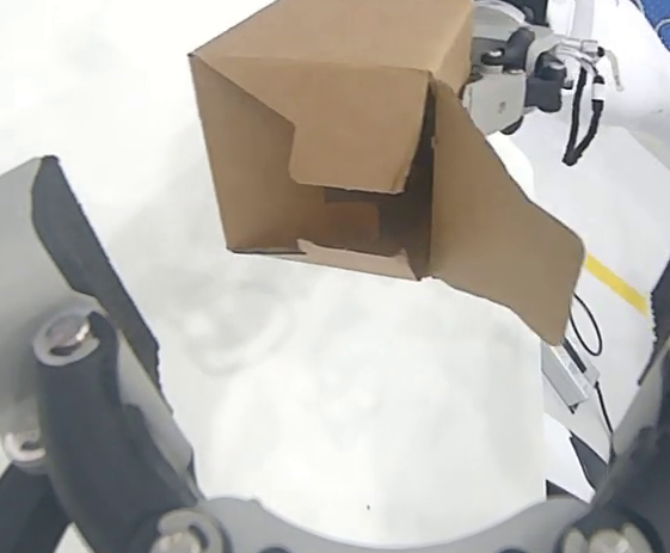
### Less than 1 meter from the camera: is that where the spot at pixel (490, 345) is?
yes

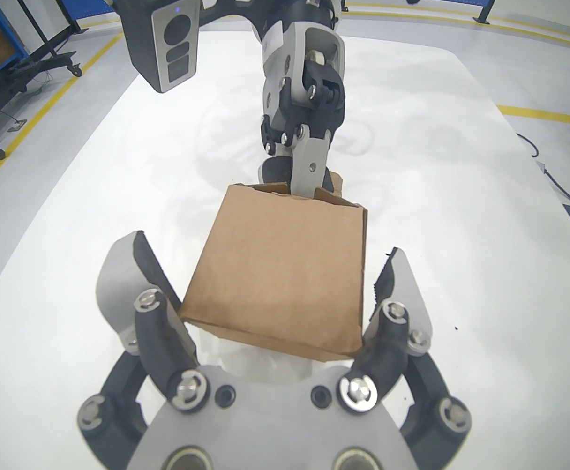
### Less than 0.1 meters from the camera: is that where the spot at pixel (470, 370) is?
no

